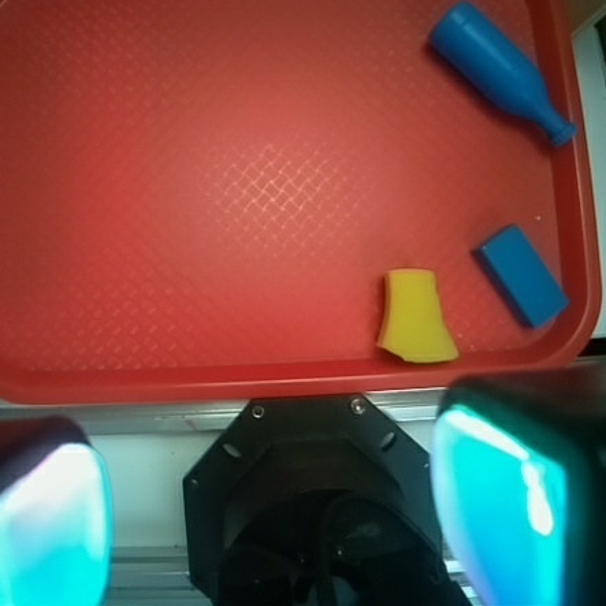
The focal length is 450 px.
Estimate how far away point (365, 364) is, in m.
0.28
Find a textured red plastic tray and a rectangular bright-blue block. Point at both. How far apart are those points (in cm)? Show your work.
Textured red plastic tray: at (204, 144), depth ~ 29.4 cm
Rectangular bright-blue block: at (508, 256), depth ~ 28.2 cm
Gap in the image plane ~ 20.8 cm
Depth gap = 29.4 - 28.2 = 1.2 cm
Total distance = sqrt(gap in the image plane**2 + depth gap**2) = sqrt(20.8**2 + 1.2**2) = 20.8 cm
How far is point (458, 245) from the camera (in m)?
0.29
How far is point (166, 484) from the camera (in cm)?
28.5
